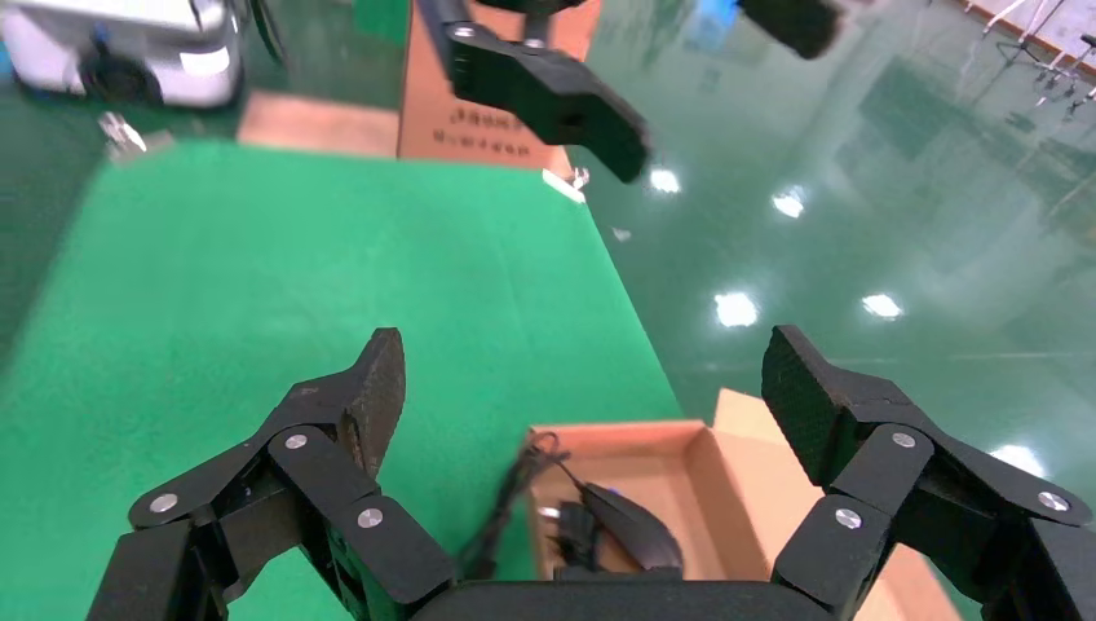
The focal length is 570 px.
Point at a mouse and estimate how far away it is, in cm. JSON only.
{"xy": [630, 523], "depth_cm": 46.6}
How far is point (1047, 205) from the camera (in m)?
3.176
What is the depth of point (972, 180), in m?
3.119
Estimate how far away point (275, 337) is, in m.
0.536
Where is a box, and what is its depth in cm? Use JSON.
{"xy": [714, 478], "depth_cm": 52.9}
